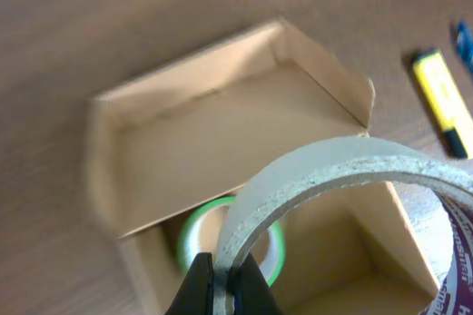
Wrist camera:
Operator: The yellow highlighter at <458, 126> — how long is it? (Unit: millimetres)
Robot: 115mm or so.
